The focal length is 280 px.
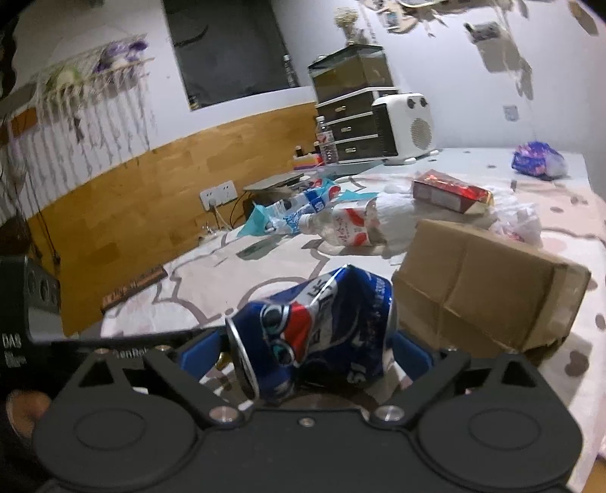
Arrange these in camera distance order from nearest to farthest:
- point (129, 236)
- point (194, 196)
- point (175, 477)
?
point (175, 477), point (129, 236), point (194, 196)

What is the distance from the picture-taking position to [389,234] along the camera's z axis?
0.326 metres

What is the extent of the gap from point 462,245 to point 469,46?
3.400 feet

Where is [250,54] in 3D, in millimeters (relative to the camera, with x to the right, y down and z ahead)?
(-323, -1144, 1206)

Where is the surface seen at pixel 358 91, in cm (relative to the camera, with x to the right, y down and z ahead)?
(19.0, -66.3, 93.2)

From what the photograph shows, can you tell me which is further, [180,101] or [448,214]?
[180,101]

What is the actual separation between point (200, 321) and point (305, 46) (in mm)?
1552

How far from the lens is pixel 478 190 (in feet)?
0.851

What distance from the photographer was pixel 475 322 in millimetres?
138

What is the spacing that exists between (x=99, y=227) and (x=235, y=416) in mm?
1241

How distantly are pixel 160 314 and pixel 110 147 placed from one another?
97.9 centimetres

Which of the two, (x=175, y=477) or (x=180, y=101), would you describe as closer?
(x=175, y=477)

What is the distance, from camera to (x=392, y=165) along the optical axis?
0.872 metres

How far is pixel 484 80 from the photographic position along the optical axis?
703 millimetres

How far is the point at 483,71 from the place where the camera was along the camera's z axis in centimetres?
68.2

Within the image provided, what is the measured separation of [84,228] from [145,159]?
39.4 cm

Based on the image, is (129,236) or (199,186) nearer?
(129,236)

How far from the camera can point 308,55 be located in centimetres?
123.9

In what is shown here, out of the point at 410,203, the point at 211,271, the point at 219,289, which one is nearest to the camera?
the point at 410,203

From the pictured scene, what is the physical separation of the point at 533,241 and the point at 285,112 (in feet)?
4.627

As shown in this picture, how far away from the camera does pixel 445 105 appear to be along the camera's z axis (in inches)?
35.02

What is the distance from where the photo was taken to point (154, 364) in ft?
0.245

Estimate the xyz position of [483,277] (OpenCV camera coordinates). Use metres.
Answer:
(0.099, 0.008, 0.139)
